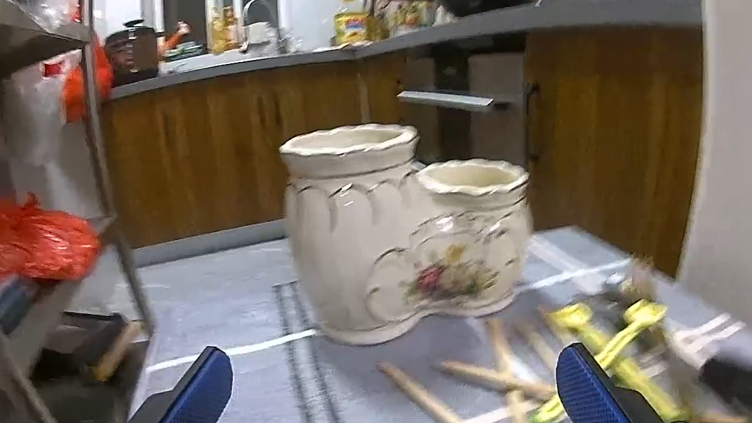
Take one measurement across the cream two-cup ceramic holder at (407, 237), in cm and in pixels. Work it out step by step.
True size ≈ 16.4 cm
Edges: (288, 239), (530, 224)
Size in the image = sqrt((530 - 288)^2 + (239 - 224)^2) = 242 px
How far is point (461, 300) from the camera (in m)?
0.279
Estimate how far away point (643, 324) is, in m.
0.226
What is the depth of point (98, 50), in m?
1.035
